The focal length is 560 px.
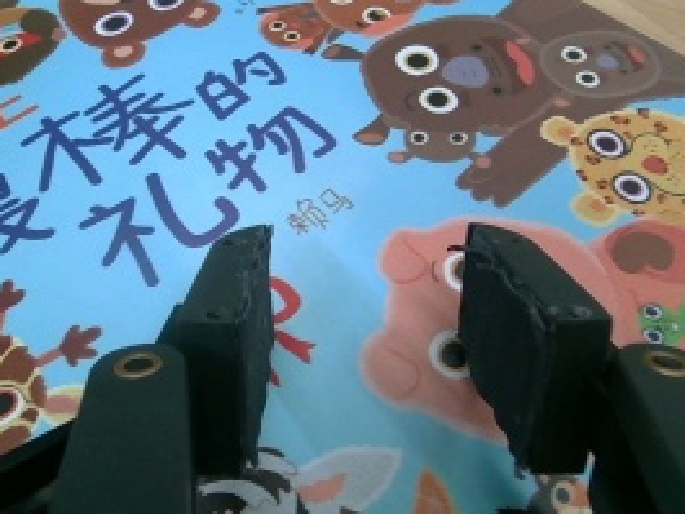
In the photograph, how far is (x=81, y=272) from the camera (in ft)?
0.399

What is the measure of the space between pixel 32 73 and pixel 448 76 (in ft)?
0.389

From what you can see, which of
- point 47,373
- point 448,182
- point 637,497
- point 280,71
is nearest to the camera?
point 637,497

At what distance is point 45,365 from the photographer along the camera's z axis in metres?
0.111

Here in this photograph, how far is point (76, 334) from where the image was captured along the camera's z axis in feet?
0.375

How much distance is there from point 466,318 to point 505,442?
0.074ft

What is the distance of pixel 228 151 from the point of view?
0.138 m

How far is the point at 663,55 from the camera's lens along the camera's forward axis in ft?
0.490

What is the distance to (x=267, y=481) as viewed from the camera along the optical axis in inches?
3.88

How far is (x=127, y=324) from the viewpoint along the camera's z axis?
0.115 meters

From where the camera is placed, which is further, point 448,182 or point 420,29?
point 420,29

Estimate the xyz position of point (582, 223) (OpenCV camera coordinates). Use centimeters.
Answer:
(5.2, -0.7, 12.3)

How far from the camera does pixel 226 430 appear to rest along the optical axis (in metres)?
0.073

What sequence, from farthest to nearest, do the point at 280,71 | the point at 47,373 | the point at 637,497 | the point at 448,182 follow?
the point at 280,71
the point at 448,182
the point at 47,373
the point at 637,497

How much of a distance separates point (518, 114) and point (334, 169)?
48 millimetres

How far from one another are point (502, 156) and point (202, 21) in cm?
9.8

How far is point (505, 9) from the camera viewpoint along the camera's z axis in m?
0.162

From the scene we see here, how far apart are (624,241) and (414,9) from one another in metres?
0.091

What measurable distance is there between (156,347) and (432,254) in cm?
6.8

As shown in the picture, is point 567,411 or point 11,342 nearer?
point 567,411

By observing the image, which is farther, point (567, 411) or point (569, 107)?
point (569, 107)

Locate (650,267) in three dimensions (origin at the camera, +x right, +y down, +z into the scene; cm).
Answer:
(6.3, 0.2, 11.8)

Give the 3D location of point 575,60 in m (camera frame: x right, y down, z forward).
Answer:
(0.062, -0.052, 0.150)
